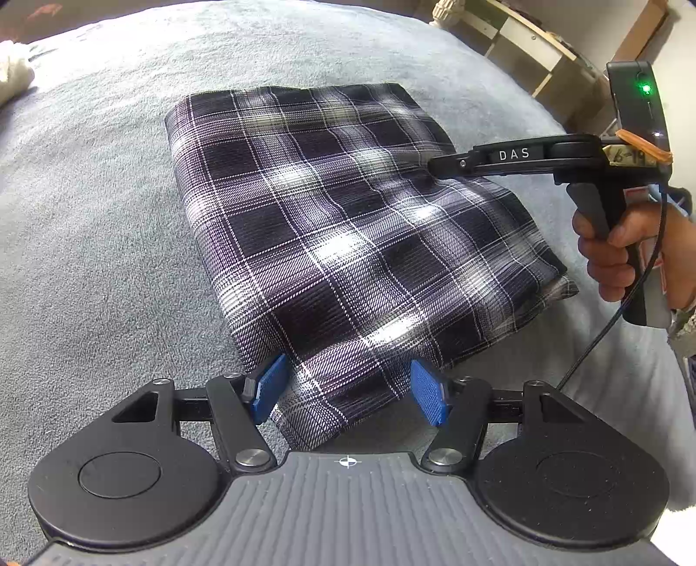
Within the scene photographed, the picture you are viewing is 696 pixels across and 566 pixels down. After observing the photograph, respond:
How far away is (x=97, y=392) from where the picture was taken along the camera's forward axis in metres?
0.113

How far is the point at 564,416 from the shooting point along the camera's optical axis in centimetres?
7.0

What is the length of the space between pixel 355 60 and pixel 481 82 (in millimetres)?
281

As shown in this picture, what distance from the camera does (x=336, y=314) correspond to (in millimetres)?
157

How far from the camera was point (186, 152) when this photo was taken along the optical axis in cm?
17.1

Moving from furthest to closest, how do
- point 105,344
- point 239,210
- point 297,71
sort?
1. point 297,71
2. point 239,210
3. point 105,344

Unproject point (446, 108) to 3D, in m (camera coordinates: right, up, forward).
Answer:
(0.123, 0.225, 0.354)

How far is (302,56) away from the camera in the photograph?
31.5cm

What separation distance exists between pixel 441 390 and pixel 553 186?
0.395 meters

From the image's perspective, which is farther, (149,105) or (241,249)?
(149,105)

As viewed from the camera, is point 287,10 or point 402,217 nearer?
point 402,217

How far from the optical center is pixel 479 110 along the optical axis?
390 mm

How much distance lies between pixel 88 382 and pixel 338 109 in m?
0.252

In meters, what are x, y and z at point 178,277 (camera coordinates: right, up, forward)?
(-0.092, 0.003, 0.154)

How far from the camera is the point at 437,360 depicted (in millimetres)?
164

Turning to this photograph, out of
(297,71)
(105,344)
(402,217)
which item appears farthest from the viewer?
(297,71)

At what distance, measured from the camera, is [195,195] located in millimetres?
164

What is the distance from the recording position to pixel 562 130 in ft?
1.842

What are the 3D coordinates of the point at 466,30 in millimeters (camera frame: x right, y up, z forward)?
(518, 1133, 1031)

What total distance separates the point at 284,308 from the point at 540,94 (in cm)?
143.1

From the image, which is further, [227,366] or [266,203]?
[266,203]

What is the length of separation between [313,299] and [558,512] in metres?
0.133

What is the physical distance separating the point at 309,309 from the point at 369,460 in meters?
0.097
